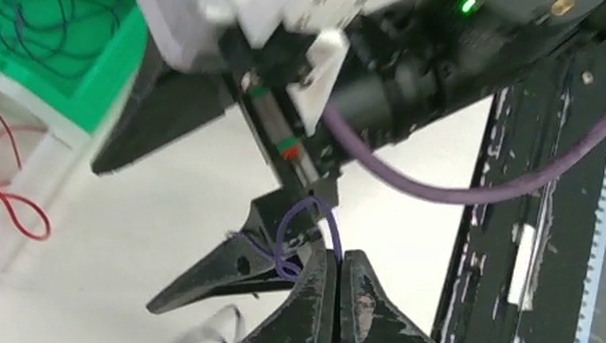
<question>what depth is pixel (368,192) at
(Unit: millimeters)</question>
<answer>496 mm.</answer>
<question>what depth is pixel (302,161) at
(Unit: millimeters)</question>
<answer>207 mm.</answer>
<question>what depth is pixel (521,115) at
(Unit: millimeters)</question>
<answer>530 mm.</answer>
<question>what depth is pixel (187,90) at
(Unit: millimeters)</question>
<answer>282 mm.</answer>
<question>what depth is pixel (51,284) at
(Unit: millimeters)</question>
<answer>450 mm.</answer>
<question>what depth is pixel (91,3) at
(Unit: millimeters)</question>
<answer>493 mm.</answer>
